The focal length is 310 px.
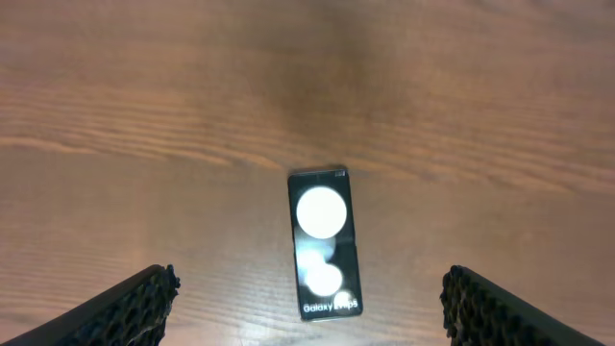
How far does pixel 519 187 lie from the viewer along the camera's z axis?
36.2cm

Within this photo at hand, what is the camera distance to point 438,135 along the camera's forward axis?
36.8 centimetres

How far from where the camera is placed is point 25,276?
1.132ft

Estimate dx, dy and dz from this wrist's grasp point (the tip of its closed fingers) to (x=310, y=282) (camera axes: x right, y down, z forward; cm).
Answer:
(0.2, 8.5, 24.6)

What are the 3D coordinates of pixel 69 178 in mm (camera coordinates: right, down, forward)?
(-279, 6, 358)

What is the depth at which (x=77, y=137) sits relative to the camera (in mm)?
364

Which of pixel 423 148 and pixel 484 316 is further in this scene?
pixel 423 148

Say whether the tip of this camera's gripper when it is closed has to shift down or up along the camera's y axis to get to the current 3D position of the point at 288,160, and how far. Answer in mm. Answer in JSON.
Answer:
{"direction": "up", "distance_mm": 49}

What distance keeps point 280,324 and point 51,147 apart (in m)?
0.335

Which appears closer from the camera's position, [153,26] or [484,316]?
[484,316]

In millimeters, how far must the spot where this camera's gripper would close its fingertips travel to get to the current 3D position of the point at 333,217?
255

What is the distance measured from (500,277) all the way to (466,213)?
80 mm

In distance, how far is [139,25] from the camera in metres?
0.381

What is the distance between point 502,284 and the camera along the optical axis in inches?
13.76

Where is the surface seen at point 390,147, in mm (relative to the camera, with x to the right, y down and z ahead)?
(94, -30, 366)

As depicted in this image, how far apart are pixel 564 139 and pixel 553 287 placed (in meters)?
0.173

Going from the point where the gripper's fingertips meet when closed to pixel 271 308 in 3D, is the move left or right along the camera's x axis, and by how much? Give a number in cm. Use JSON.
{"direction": "left", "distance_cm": 4.2}

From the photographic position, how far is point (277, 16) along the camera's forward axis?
384 millimetres

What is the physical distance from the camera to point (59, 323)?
6.0cm

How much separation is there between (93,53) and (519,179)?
532mm

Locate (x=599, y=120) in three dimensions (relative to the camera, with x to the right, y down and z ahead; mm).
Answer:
(348, -63, 372)

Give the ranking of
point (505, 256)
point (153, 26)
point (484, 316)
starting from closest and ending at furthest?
point (484, 316) < point (505, 256) < point (153, 26)

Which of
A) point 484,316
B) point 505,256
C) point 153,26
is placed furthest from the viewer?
point 153,26

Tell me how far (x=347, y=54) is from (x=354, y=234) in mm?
214

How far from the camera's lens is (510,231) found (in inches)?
14.02

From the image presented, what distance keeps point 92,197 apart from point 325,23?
0.344 meters

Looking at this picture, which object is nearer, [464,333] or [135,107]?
[464,333]
